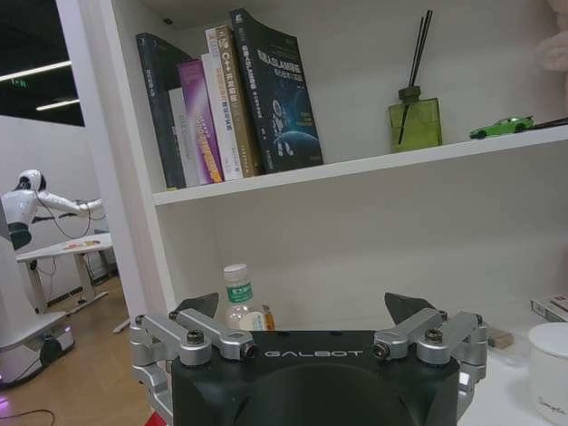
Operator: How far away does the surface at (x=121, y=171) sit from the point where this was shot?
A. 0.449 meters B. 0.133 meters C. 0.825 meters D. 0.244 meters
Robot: C. 0.825 meters
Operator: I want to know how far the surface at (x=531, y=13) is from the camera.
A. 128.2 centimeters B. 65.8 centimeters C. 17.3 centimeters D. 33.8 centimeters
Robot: B. 65.8 centimeters
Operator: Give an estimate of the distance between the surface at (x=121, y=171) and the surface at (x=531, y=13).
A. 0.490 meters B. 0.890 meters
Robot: B. 0.890 meters
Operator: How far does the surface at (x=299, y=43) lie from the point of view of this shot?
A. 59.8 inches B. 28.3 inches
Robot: B. 28.3 inches
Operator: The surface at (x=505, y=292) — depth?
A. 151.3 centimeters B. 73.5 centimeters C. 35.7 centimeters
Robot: B. 73.5 centimeters
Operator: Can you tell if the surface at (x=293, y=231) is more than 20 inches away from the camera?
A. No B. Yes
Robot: B. Yes
